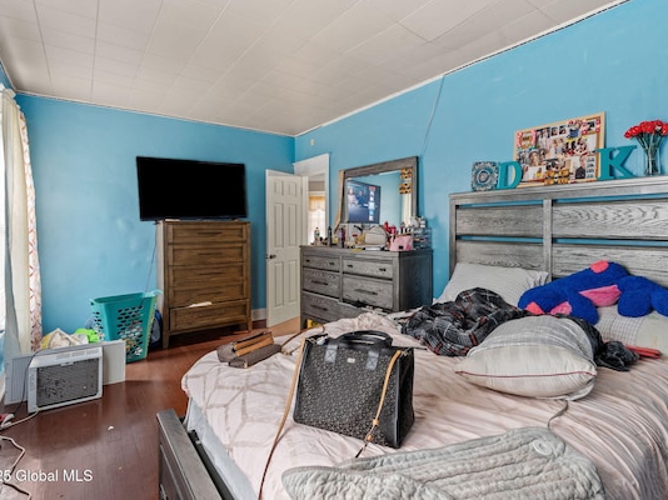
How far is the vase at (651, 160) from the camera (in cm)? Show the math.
Edges: (651, 145), (652, 176)
True size ≈ 16.3 cm
Size in the image = √((652 − 651)² + (176 − 145)²) = 31 px
Focal length ≈ 380 px
Distance from the camera = focal length × true size ÷ size in the image = 380 × 16.3 ÷ 31 = 199.8 cm
